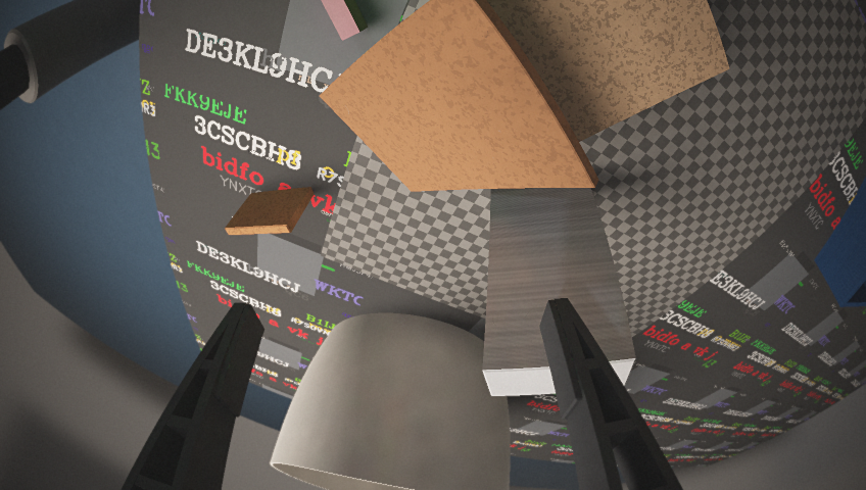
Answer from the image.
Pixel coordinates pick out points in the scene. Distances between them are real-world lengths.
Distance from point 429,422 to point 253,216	20.9 centimeters
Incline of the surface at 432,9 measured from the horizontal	36°
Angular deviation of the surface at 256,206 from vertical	0°
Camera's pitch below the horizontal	45°
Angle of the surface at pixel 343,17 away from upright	90°
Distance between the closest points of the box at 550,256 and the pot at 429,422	13.6 centimeters
